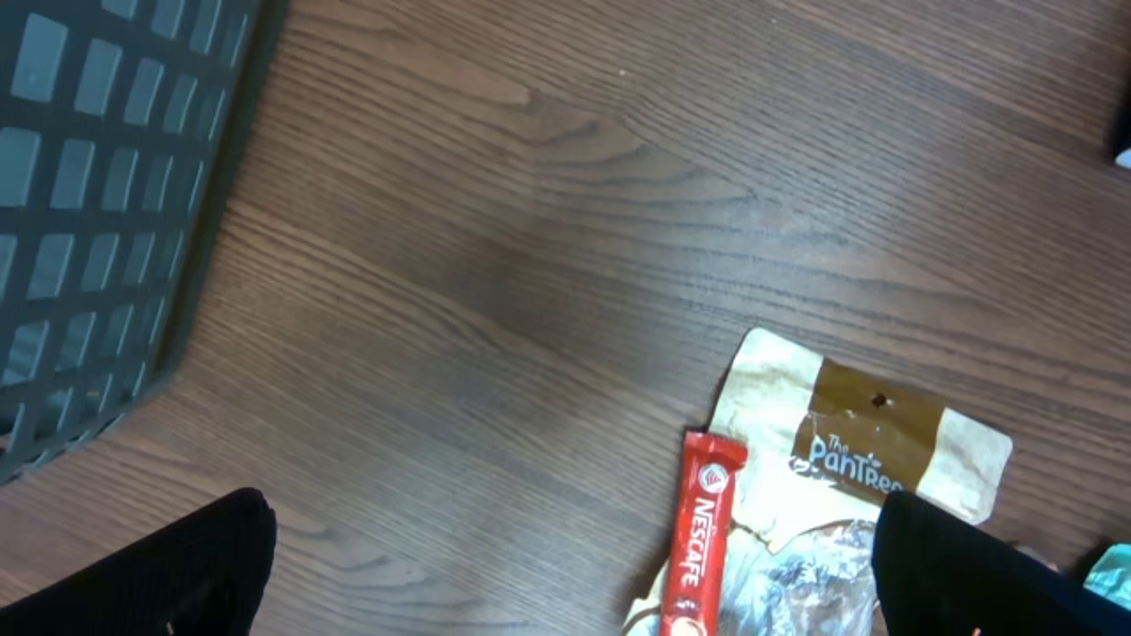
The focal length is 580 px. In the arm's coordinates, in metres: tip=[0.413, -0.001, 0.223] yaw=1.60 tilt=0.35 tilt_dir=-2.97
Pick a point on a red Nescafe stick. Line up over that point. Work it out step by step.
Red Nescafe stick: pixel (713, 453)
Spot straight below the gripper: (588, 336)
Error right in the image ≈ 0.067 m
Error up in the image ≈ -0.060 m
Image right, in the arm's axes = (cos(yaw), sin(yaw)) = (cos(1.60), sin(1.60)) = (-0.029, 1.000)
Image up, in the arm's axes = (-sin(yaw), cos(yaw)) = (-1.000, -0.029)
Move = error right * image right + error up * image up = 0.067 * (-0.029, 1.000) + (-0.060) * (-1.000, -0.029) = (0.058, 0.069) m
New position = tip + move = (0.413, -0.001) + (0.058, 0.069) = (0.471, 0.068) m
Distance to move = sqrt(0.058^2 + 0.069^2) = 0.090 m
Lined up before moving (within 0.02 m)? 0.090 >= 0.02, so no
